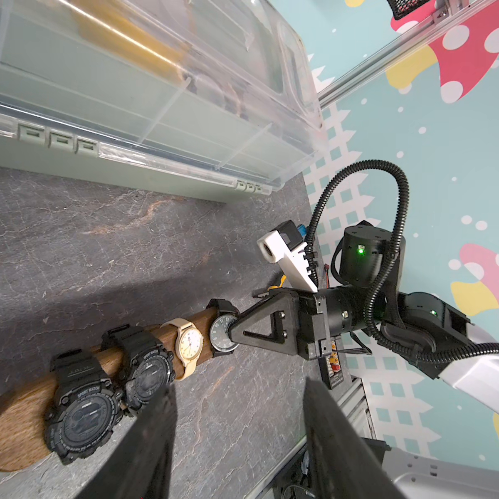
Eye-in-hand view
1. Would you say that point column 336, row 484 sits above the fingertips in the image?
No.
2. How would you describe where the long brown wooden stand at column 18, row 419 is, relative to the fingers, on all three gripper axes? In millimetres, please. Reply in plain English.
To get to the long brown wooden stand at column 18, row 419: 150 mm to the left, 97 mm down and 55 mm forward.
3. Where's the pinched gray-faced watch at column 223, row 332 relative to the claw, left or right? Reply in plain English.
The pinched gray-faced watch at column 223, row 332? left.
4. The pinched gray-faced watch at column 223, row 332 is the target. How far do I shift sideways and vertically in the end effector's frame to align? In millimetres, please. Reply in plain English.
Aligning the claw with the pinched gray-faced watch at column 223, row 332 in the gripper's frame takes 19 mm to the left and 147 mm down.
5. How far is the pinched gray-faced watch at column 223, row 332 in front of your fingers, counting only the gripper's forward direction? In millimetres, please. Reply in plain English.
Something like 183 mm.
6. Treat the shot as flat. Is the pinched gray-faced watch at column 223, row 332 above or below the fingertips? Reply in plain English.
In the shot, the pinched gray-faced watch at column 223, row 332 is above the fingertips.
